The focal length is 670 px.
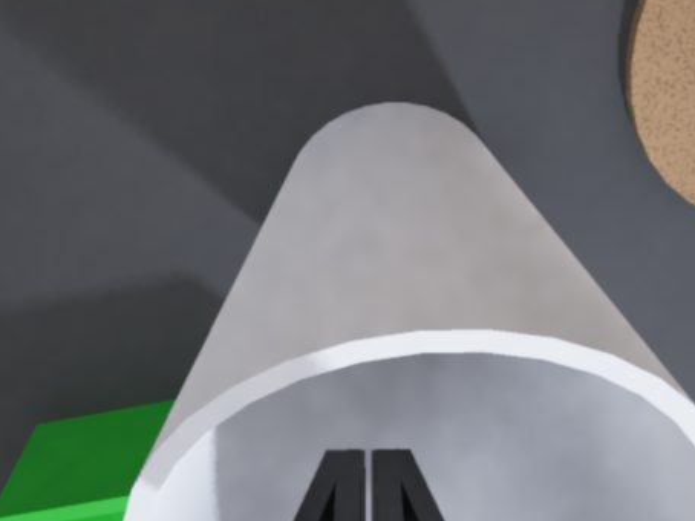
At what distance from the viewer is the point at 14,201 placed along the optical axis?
0.184 meters

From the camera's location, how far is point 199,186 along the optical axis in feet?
0.594

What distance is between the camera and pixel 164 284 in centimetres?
19.8

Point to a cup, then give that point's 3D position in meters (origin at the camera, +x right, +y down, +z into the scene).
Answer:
(487, 432), at (0.032, 0.039, 0.149)

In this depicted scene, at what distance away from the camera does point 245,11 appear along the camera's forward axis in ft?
0.516

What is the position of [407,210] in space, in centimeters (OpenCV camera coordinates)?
(0.9, -0.8, 10.2)

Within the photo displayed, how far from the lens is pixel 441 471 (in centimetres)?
14.8

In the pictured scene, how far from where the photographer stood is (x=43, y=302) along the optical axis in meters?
0.201

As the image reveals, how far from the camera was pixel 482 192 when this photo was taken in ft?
0.375

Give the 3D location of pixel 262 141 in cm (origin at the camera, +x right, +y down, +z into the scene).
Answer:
(-2.2, -3.0, 17.4)

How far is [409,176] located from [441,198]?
12 millimetres

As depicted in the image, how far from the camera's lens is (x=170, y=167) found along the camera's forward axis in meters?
0.178
